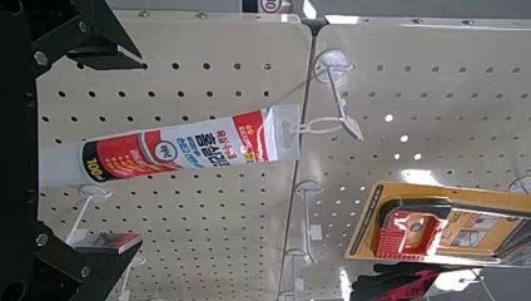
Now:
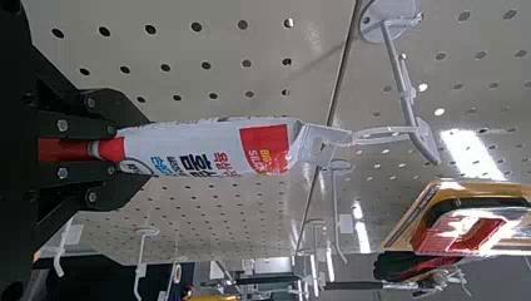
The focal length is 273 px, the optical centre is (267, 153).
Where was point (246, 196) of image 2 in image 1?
[231, 218]
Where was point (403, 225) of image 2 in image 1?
[361, 228]
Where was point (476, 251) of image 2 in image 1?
[426, 256]
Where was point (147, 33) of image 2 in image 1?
[172, 68]
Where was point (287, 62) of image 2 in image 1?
[267, 94]
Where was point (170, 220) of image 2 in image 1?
[159, 246]
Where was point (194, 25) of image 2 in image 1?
[205, 65]
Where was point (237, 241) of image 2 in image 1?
[219, 277]
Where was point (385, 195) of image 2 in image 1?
[353, 221]
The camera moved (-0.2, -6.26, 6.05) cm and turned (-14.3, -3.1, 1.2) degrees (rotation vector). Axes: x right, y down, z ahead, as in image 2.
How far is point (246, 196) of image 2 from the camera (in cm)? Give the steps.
In image 1: (231, 218)
Lens distortion: small
Without the rotation = (231, 218) rotated by (14.3, 3.1, -1.2) degrees = (247, 149)
Shift in y = 149 − 196 = -47 px
Pixels from centre = 149 − 153 = -4 px
Depth = (focal length × move down − pixels from centre × move ahead) ÷ shift = (273 × (-6.26) − (-4) × 6.05) ÷ (-47) = (-1708.98 − (-24.2)) ÷ (-47) = -1684.78 ÷ (-47) = 35.8 cm
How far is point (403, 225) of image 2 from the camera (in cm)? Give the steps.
In image 1: (361, 228)
Lens distortion: small
Without the rotation = (361, 228) rotated by (14.3, 3.1, -1.2) degrees = (375, 157)
Shift in y = 157 − 225 = -68 px
Pixels from centre = 157 − 153 = 4 px
Depth = (focal length × move down − pixels from centre × move ahead) ÷ shift = (273 × (-6.26) − 4 × 6.05) ÷ (-68) = (-1708.98 − 24.2) ÷ (-68) = -1733.18 ÷ (-68) = 25.5 cm
